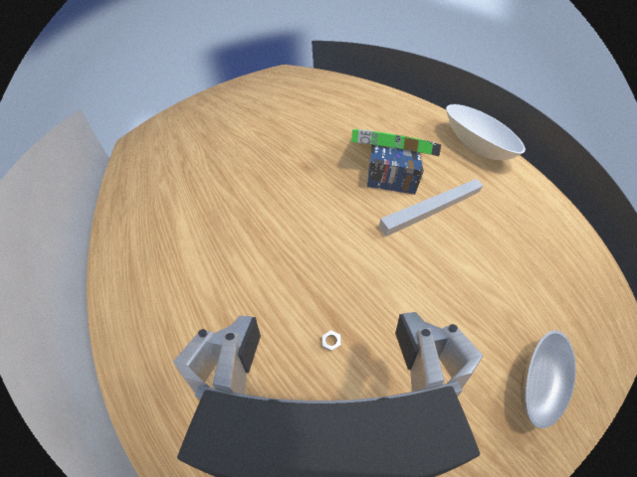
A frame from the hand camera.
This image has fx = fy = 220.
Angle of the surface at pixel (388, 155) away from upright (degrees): 90 deg
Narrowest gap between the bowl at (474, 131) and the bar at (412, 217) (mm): 73 millimeters
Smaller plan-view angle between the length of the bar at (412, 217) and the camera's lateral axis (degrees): 24 deg
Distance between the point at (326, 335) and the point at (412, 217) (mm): 134 millimeters
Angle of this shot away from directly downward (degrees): 34 deg
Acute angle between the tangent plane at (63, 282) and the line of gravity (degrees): 0 deg
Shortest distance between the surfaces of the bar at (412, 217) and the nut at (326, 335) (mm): 102 millimeters
